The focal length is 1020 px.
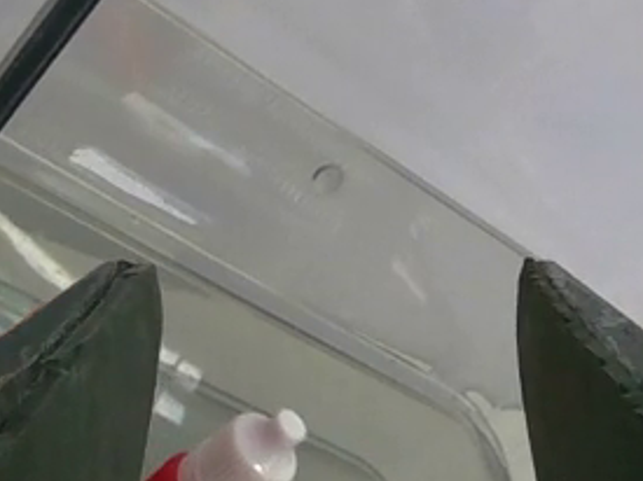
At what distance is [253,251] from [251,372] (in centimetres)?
4.3

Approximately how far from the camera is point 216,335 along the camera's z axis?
1.128ft

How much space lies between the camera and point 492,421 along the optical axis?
1.256ft

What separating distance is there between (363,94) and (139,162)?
18.0 centimetres

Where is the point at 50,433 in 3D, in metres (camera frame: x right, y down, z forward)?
(-0.025, 0.018, 0.097)

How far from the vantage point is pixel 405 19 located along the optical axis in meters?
0.444

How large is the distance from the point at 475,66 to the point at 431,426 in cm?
17.8

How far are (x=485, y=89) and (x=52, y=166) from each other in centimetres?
24.3

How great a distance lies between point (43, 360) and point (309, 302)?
0.831 feet

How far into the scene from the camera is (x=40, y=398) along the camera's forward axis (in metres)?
0.095

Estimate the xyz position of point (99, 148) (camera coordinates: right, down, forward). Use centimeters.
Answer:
(-6.7, -2.8, 30.8)

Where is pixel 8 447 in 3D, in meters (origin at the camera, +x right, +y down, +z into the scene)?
(-0.026, 0.017, 0.085)

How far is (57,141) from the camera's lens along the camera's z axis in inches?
11.94

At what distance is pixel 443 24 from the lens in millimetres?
451

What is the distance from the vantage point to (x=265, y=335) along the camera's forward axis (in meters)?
0.355

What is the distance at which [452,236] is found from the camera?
343 millimetres

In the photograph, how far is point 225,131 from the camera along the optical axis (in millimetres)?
311

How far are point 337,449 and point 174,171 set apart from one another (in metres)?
0.121
